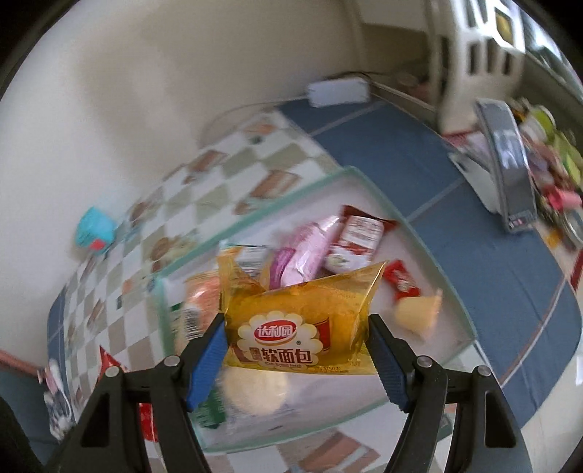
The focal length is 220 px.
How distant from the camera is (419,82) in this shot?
38.1 centimetres

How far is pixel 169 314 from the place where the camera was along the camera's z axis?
0.251 m

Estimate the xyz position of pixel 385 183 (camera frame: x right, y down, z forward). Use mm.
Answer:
(116, -94, 261)

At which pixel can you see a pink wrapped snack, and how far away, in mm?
(306,251), 186 mm

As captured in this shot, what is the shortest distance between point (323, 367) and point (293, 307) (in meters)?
0.034

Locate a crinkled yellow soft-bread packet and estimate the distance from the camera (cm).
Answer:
(302, 328), 9.6 cm

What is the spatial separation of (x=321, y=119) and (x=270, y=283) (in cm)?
33.4

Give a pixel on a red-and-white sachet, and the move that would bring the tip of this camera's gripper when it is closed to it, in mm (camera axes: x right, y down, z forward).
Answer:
(355,240), offset (56, -52, 80)

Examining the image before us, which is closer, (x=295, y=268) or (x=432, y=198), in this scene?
(x=295, y=268)

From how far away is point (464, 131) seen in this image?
0.863 feet

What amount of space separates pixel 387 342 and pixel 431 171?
0.271 meters

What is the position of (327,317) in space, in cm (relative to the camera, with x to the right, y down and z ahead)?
(1.4, 2.7, 9.5)

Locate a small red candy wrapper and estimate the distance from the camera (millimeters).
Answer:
(403, 280), 190 millimeters

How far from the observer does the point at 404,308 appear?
0.173 meters

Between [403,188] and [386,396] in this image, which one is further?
[403,188]

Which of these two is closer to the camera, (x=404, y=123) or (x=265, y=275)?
(x=265, y=275)

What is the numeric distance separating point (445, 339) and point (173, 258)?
0.365m

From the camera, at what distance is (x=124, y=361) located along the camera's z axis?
25.6 centimetres

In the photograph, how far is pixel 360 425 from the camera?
15.7 cm

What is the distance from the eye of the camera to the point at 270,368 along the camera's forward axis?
0.104m

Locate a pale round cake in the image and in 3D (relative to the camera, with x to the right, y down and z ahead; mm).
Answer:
(255,389), at (-33, 109, 158)

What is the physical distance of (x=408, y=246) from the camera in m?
0.211
